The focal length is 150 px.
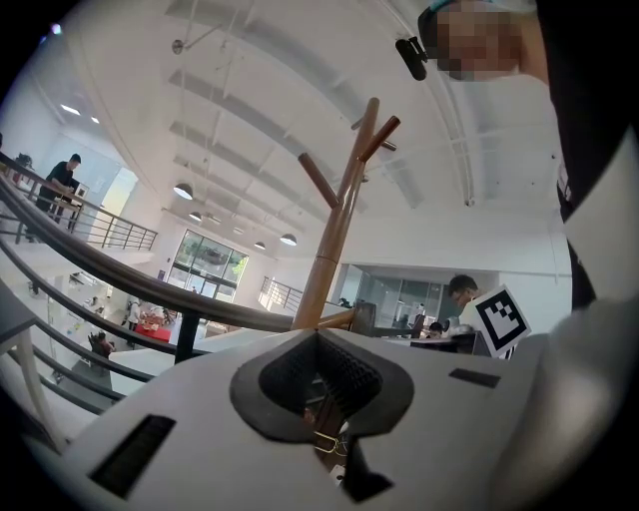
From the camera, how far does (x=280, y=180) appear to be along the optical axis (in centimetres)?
386.6

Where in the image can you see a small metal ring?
(325, 441)

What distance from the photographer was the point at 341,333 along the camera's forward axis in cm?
9.8

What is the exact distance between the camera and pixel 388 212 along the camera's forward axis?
3651 millimetres

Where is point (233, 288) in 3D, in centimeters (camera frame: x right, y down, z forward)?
(-363.8, 142.1, 585.4)

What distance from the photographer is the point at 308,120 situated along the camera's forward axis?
2.171 m

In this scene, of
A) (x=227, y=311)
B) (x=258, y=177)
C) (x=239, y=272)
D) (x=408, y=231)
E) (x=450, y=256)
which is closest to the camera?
(x=227, y=311)

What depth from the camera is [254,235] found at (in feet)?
20.597

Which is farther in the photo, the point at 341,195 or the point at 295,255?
the point at 295,255

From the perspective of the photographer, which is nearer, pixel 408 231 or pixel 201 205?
pixel 408 231

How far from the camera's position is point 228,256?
5.861 meters

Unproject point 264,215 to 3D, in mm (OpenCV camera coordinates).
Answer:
(-2036, -1524, 5355)

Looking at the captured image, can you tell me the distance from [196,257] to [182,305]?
21.356 feet

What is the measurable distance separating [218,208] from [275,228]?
2.458 metres

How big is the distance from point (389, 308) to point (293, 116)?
574.5cm

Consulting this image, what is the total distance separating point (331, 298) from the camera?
450.8 centimetres

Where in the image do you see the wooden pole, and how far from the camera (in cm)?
[335, 240], 20.1 cm

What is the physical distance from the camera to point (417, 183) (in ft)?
8.252

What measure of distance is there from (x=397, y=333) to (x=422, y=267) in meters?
1.905
